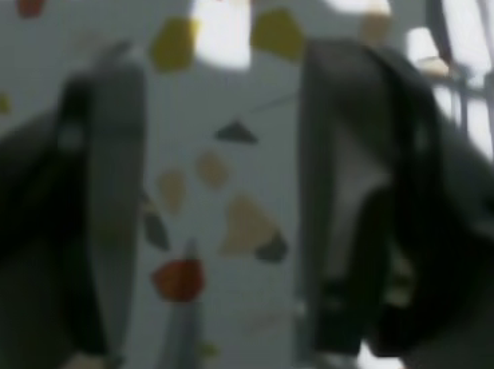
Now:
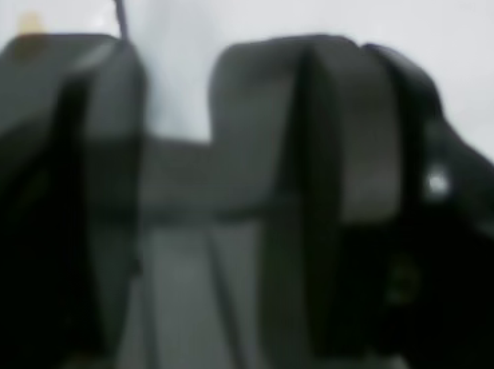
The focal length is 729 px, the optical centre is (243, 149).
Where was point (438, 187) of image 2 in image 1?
on the gripper
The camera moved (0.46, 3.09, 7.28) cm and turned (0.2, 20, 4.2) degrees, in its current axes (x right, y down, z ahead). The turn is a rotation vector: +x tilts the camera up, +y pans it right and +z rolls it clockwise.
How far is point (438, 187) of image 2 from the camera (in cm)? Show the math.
Same point in image 1: it moves with the camera, so can't triangulate
Depth by eye: about 8.6 cm
